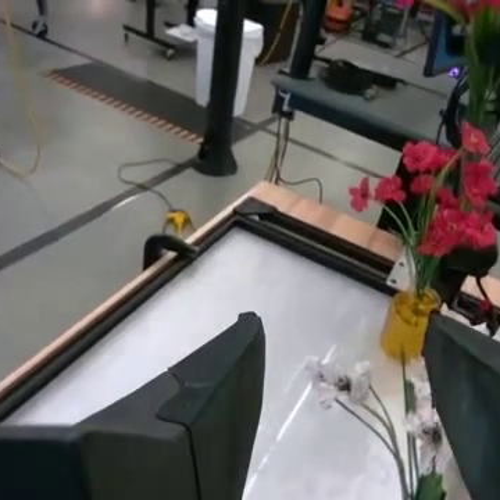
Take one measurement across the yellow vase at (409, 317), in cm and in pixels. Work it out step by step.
Physical span ≈ 10.2 cm
Edge pixels: (394, 359), (419, 292)
Apparent span = √((419 − 394)² + (359 − 292)²) = 72 px
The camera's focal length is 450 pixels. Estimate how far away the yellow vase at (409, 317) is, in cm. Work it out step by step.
Distance from the camera = focal length × physical span / apparent span = 450 × 10.2 / 72 = 63.8 cm
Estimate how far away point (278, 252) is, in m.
0.770
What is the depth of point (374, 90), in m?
1.087
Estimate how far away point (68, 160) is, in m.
2.442
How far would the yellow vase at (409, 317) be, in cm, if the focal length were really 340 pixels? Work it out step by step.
Distance from the camera = focal length × physical span / apparent span = 340 × 10.2 / 72 = 48.2 cm
